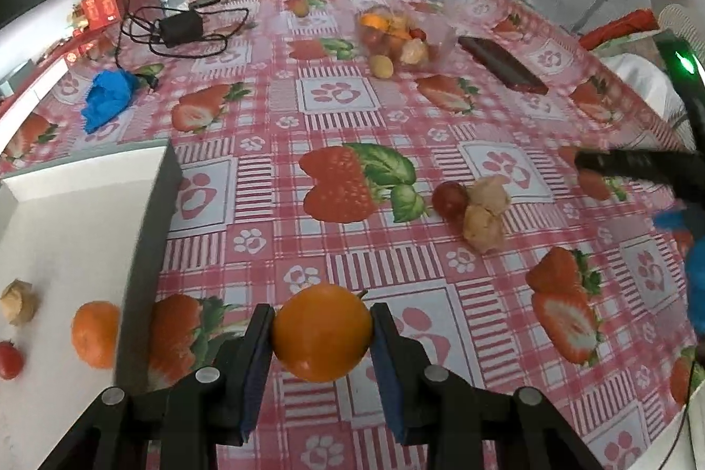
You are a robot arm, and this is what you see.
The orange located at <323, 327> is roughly 0.034 m across.
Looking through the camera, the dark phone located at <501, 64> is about 0.350 m away.
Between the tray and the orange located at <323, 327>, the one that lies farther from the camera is the tray.
